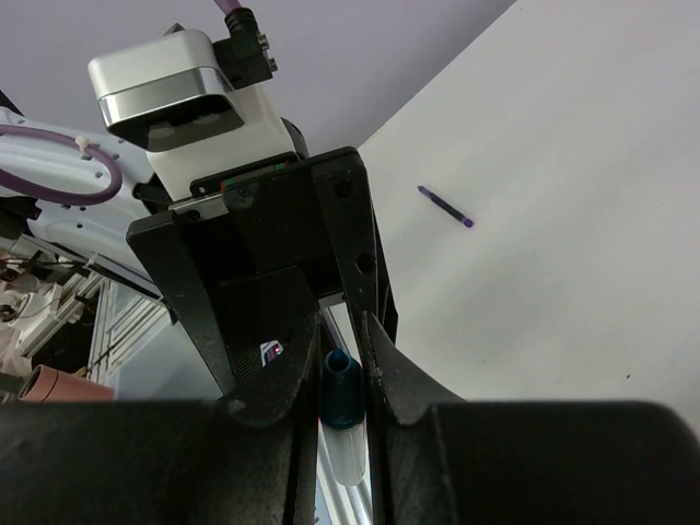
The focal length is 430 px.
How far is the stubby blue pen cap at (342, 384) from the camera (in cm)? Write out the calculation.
Actual span ≈ 2.2 cm
Edge pixels: (342, 350), (342, 429)
Span in the image = 429 - 350 = 79 px
Depth = focal length × actual span / span in the image = 430 × 2.2 / 79 = 12.0 cm
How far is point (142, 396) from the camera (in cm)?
75.4
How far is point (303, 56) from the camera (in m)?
0.684
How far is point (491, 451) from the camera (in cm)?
3.2
